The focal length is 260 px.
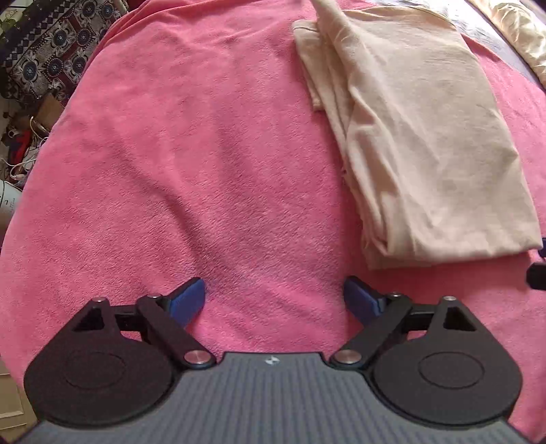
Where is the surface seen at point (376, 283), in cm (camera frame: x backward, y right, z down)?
(-15.5, 6.7, 3.9)

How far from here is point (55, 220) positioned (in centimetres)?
18.3

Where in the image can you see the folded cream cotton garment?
(419,143)

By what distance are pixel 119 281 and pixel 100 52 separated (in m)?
0.352

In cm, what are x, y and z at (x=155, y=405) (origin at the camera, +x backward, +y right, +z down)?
(-4.2, -2.7, 4.1)

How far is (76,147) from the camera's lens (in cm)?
20.7

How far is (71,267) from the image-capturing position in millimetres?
172

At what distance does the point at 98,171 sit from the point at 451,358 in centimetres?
27.5

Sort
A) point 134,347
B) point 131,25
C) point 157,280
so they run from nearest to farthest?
point 134,347
point 157,280
point 131,25

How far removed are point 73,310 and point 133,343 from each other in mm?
170

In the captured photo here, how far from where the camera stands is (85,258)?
0.573ft

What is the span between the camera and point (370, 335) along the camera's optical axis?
71mm

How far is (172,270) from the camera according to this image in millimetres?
170

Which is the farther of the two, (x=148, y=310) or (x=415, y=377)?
(x=148, y=310)

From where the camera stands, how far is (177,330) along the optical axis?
2.91 inches

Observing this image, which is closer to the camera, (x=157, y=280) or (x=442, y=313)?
(x=442, y=313)

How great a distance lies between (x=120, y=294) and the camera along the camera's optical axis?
6.56 inches

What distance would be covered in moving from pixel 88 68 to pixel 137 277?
0.330 m
